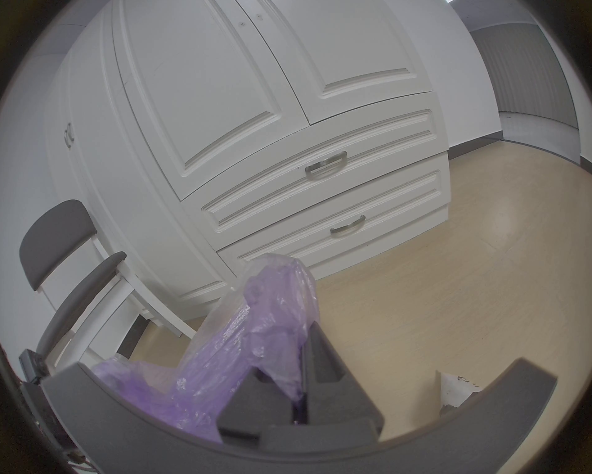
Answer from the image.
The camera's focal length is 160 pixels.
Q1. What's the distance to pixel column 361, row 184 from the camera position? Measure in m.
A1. 0.396

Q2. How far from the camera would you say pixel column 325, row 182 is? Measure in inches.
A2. 15.2

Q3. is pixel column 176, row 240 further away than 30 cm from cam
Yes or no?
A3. Yes.

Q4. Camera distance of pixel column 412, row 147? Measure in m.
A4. 0.344

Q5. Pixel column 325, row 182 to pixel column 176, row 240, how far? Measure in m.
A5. 0.491

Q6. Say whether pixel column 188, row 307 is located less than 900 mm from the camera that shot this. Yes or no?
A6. Yes.

